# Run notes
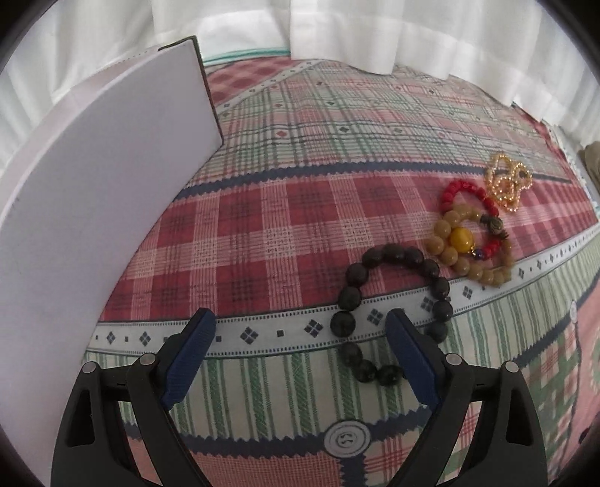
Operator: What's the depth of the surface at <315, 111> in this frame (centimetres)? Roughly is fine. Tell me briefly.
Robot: 19 cm from the camera.
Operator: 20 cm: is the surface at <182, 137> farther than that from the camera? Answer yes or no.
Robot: no
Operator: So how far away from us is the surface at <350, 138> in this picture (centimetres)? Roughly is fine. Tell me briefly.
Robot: About 17 cm from the camera.
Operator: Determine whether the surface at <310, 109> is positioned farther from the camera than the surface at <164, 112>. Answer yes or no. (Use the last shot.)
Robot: yes
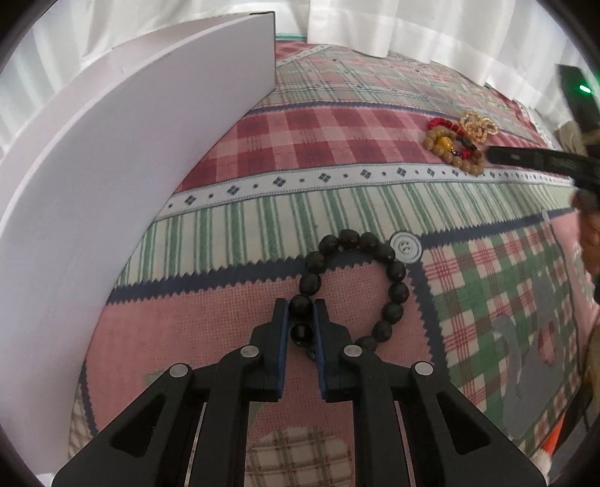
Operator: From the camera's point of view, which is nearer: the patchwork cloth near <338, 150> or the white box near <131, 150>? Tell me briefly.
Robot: The white box.
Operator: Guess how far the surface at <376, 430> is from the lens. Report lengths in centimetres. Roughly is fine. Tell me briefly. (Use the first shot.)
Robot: Around 8 cm.
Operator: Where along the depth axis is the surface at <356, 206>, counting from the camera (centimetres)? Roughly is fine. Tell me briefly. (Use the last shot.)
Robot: It's roughly 15 cm from the lens.
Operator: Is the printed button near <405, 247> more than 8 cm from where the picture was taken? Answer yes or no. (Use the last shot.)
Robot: yes
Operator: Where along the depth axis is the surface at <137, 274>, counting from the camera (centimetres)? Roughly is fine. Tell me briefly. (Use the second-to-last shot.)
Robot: The camera is 12 cm from the surface at <137, 274>.
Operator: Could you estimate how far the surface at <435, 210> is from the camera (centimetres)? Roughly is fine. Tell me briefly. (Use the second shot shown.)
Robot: Depth: 15 cm.
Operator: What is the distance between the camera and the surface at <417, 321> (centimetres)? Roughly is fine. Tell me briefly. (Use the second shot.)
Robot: About 12 cm from the camera.
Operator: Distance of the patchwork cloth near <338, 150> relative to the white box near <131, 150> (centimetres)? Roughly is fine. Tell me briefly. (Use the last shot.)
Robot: That's roughly 15 cm.
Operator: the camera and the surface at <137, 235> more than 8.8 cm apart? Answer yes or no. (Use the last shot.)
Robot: yes
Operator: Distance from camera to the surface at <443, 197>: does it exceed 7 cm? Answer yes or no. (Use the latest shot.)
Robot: yes
